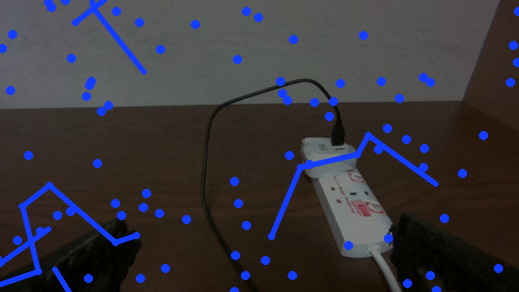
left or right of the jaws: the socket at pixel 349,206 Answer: right
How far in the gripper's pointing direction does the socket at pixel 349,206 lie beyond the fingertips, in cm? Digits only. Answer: 17.1
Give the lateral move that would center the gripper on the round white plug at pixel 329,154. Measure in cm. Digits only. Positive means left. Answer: -9.1
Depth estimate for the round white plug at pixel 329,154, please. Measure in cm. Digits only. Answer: 33.9
